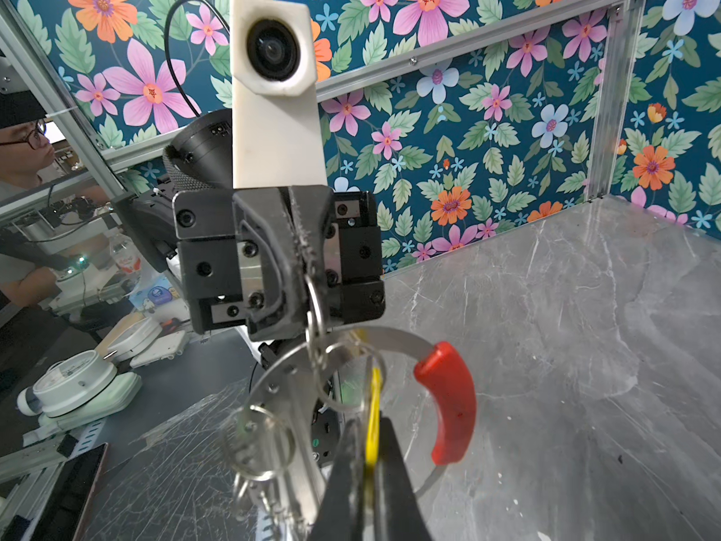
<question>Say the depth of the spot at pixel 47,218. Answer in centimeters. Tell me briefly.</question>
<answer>Roughly 63 centimetres from the viewpoint.</answer>
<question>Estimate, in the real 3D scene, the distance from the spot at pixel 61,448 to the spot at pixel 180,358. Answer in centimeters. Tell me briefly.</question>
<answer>Around 21 centimetres.</answer>
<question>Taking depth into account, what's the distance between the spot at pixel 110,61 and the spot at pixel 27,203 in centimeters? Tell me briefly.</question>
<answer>Roughly 31 centimetres in a straight line.</answer>
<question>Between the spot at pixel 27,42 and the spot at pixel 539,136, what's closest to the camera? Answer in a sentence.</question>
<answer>That's the spot at pixel 27,42.</answer>
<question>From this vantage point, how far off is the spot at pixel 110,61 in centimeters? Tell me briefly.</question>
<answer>Close to 49 centimetres.</answer>
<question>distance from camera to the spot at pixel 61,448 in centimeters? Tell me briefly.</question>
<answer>56 centimetres from the camera.</answer>
